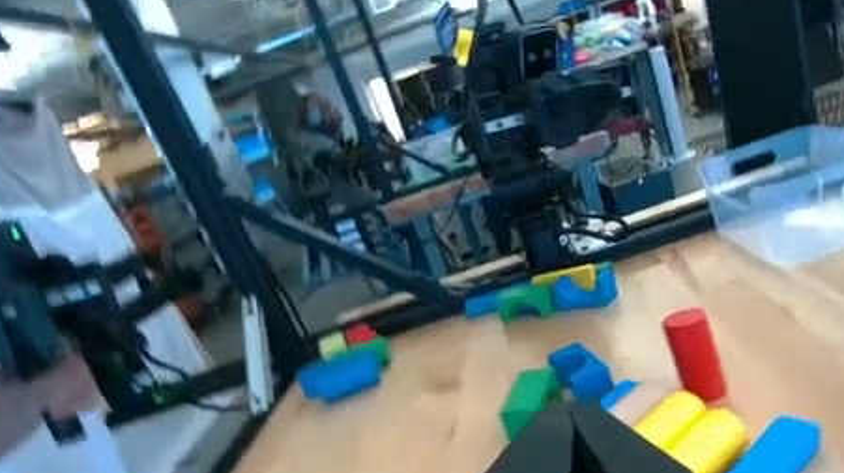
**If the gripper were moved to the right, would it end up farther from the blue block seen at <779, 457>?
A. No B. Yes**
A

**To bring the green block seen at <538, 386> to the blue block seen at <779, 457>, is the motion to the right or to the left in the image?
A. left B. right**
B

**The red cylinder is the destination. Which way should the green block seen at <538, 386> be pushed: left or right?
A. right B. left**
A

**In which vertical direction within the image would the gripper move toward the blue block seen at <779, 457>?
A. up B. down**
B

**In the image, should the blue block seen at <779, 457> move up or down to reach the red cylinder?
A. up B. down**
A

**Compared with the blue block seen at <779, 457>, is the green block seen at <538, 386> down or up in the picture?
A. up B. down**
A

